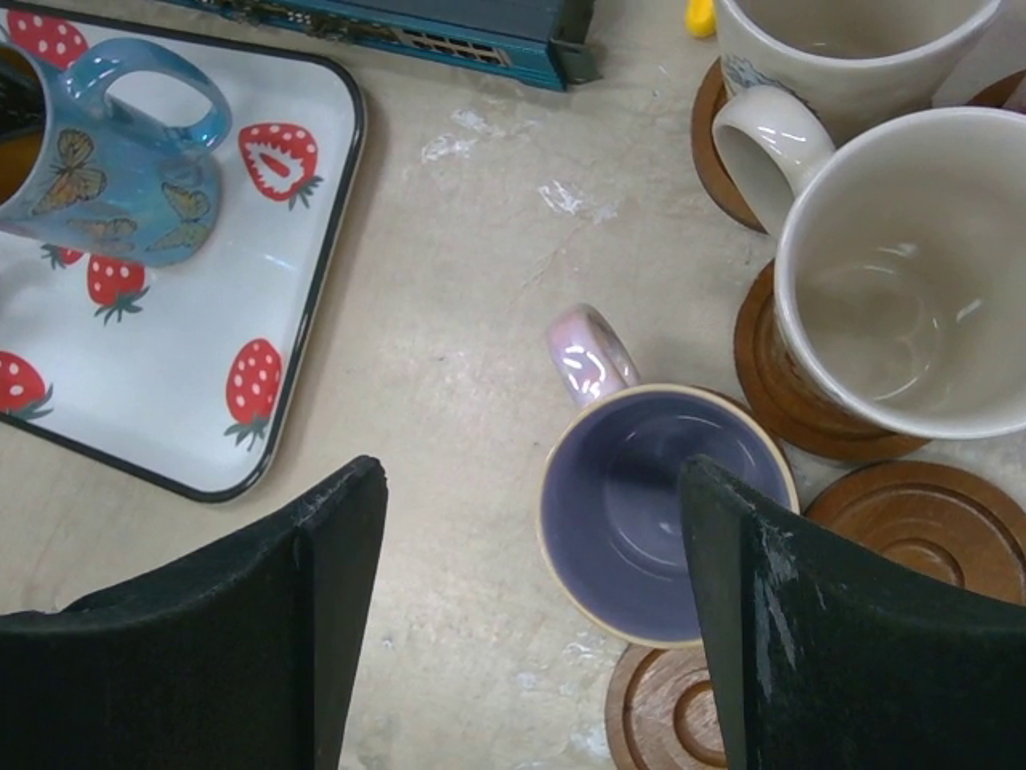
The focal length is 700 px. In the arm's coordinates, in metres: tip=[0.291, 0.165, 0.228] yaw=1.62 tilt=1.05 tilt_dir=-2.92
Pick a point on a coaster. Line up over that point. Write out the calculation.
Coaster: pixel (666, 714)
Spot straight below the gripper: (659, 476)
Offset right in the picture ≈ 0.000 m
Offset up in the picture ≈ -0.116 m
Picture right, in the arm's axes = (cos(yaw), sin(yaw)) = (cos(1.62), sin(1.62)) = (-0.049, 0.999)
Picture up, in the arm's axes = (-sin(yaw), cos(yaw)) = (-0.999, -0.049)
Move = offset right · picture right + offset up · picture up = 0.000 · (-0.049, 0.999) + (-0.116) · (-0.999, -0.049) = (0.116, 0.006) m
Goal = tip + move = (0.291, 0.165) + (0.116, 0.006) = (0.407, 0.171) m
Length of the move = √(0.116² + 0.006²) = 0.116 m
Lined up already (within 0.02 m)? 0.116 ≥ 0.02, so no
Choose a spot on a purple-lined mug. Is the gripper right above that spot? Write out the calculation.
Purple-lined mug: pixel (656, 522)
Spot straight below the gripper: (659, 476)
Offset right in the picture ≈ 0.001 m
Offset up in the picture ≈ -0.022 m
Picture right, in the arm's axes = (cos(yaw), sin(yaw)) = (cos(1.62), sin(1.62)) = (-0.049, 0.999)
Picture up, in the arm's axes = (-sin(yaw), cos(yaw)) = (-0.999, -0.049)
Move = offset right · picture right + offset up · picture up = 0.001 · (-0.049, 0.999) + (-0.022) · (-0.999, -0.049) = (0.022, 0.002) m
Goal = tip + move = (0.291, 0.165) + (0.022, 0.002) = (0.313, 0.167) m
Length of the move = √(0.022² + 0.002²) = 0.022 m
Lined up (within 0.02 m)? 0.022 ≥ 0.02, so no
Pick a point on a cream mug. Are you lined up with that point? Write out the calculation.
Cream mug: pixel (961, 265)
Spot straight below the gripper: (659, 476)
Offset right in the picture ≈ 0.125 m
Offset up in the picture ≈ 0.079 m
Picture right, in the arm's axes = (cos(yaw), sin(yaw)) = (cos(1.62), sin(1.62)) = (-0.049, 0.999)
Picture up, in the arm's axes = (-sin(yaw), cos(yaw)) = (-0.999, -0.049)
Move = offset right · picture right + offset up · picture up = 0.125 · (-0.049, 0.999) + 0.079 · (-0.999, -0.049) = (-0.085, 0.121) m
Goal = tip + move = (0.291, 0.165) + (-0.085, 0.121) = (0.206, 0.286) m
Length of the move = √((-0.085)² + 0.121²) = 0.148 m
Lined up (within 0.02 m)? 0.148 ≥ 0.02, so no
